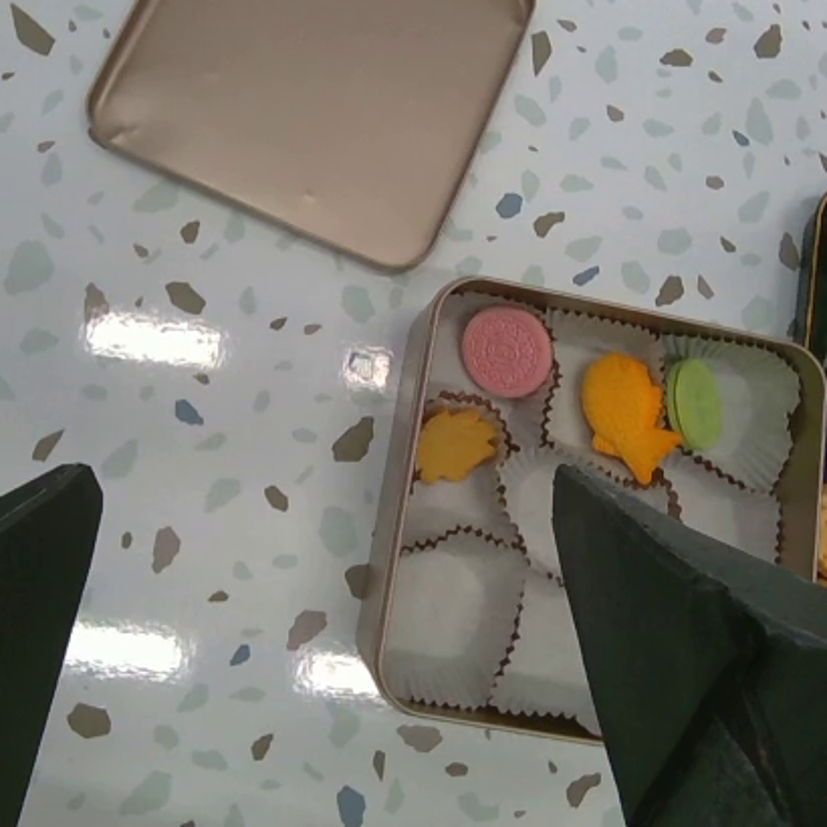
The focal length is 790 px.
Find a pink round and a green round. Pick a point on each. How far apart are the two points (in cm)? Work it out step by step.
Pink round: at (507, 353), depth ≈ 36.7 cm
Green round: at (696, 394), depth ≈ 37.2 cm
Difference in the image plane ≈ 9.3 cm
Depth difference = 37.2 - 36.7 = 0.5 cm
Total distance = √(difference in the image plane² + depth difference²) = √(9.3² + 0.5²) = 9.3 cm
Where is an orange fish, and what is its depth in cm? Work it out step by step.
Pixel: (620, 394)
Edge pixels: (601, 357), (651, 476)
Span in the image = √((651 - 601)² + (476 - 357)²) = 129 px
Actual span ≈ 6.0 cm
Distance = focal length · actual span / span in the image = 790 · 6.0 / 129 = 36.7 cm
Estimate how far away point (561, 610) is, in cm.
36.6
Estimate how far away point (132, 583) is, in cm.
35.6
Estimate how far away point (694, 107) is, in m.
0.431
